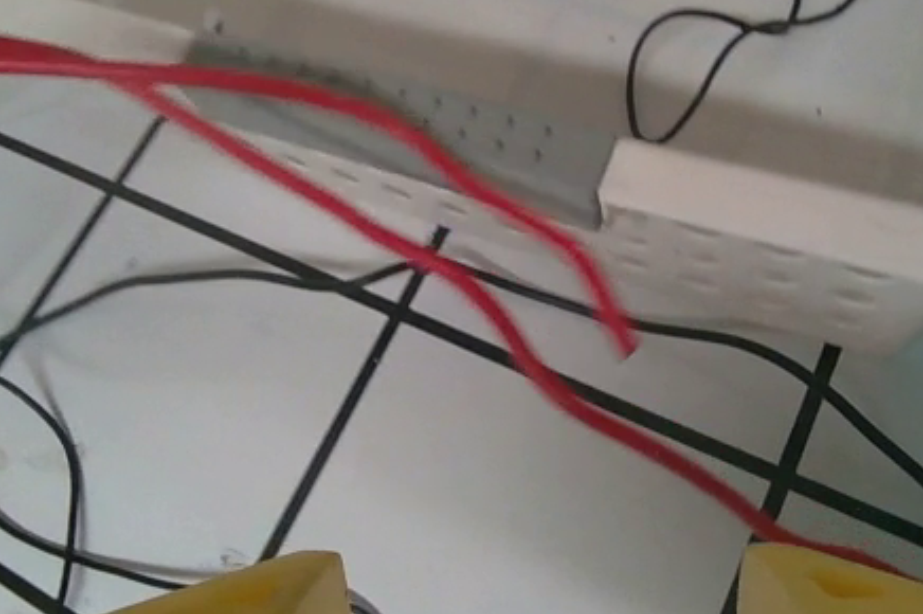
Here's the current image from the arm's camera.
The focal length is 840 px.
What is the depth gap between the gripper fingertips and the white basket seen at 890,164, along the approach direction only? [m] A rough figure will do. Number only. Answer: 0.12
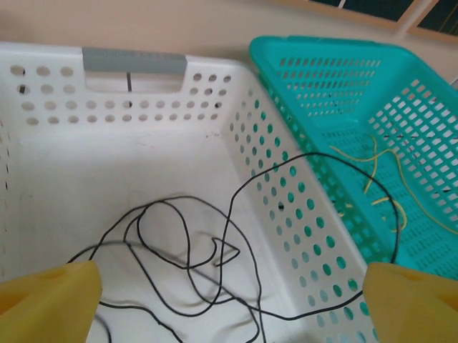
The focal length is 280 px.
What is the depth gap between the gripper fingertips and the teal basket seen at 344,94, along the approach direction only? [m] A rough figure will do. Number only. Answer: 0.31
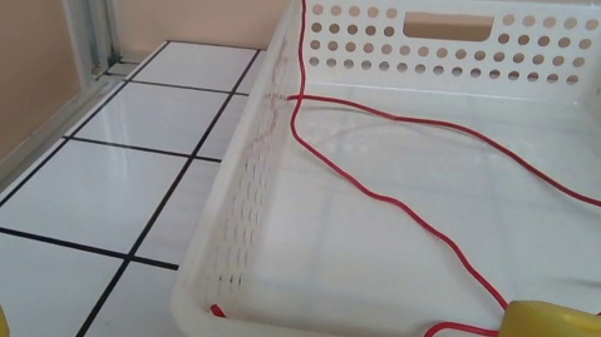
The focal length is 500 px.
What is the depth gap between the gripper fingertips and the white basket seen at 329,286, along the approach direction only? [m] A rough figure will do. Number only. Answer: 0.12
